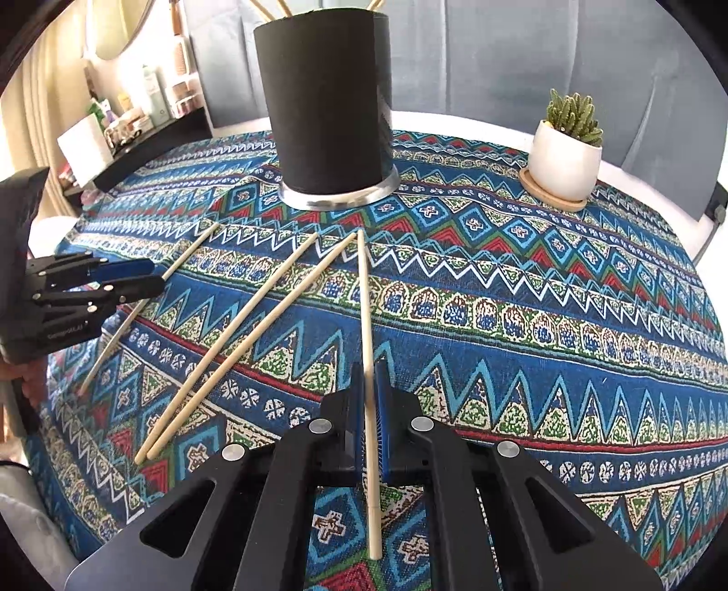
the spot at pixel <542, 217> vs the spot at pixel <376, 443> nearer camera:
the spot at pixel <376, 443>
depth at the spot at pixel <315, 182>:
21 centimetres
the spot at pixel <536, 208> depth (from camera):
22 centimetres
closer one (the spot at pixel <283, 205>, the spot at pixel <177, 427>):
the spot at pixel <177, 427>
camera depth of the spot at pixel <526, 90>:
29 centimetres
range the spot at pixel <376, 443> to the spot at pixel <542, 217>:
23 centimetres
